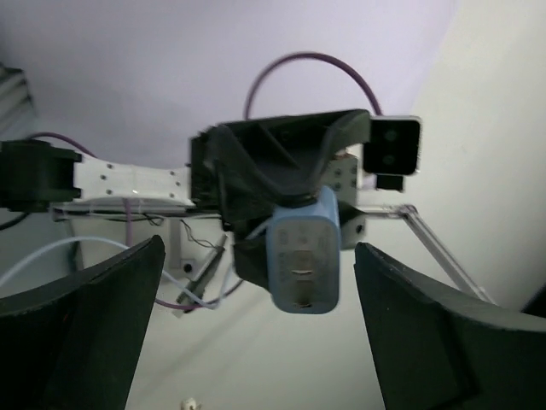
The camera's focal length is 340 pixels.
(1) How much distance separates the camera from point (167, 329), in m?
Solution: The camera is 1.273 metres from point (167, 329).
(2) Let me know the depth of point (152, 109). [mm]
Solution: That's 693 millimetres.
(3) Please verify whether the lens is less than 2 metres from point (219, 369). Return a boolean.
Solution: True
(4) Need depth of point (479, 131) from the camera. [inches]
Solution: About 36.6 inches from the camera.
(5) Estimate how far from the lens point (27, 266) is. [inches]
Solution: Roughly 24.7 inches.
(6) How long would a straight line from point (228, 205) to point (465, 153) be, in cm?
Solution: roughly 98.1 centimetres
